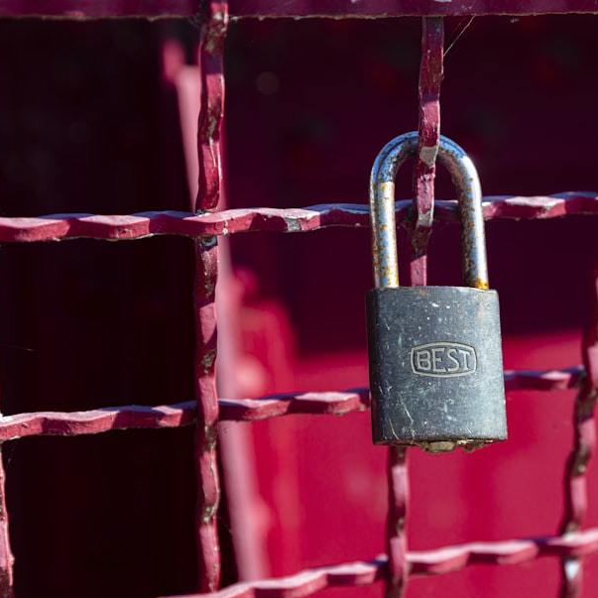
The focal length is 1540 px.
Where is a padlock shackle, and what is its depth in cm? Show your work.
Location: (389, 210)
Edges: (389, 143), (468, 286)
Span in pixels = sqrt((468 - 389)^2 + (286 - 143)^2) = 163 px
Real span: about 4.9 cm
Depth = focal length * real span / span in pixels = 1540 * 4.9 / 163 = 46.3 cm
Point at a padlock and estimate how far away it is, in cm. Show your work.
Location: (431, 326)
Edges: (414, 133), (443, 451)
Span in pixels = sqrt((443 - 414)^2 + (451 - 133)^2) = 319 px
Real span: about 9.2 cm
Depth = focal length * real span / span in pixels = 1540 * 9.2 / 319 = 44.4 cm
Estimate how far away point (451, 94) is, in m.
0.589
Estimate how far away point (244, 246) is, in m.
0.572
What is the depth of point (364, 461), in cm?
59.5
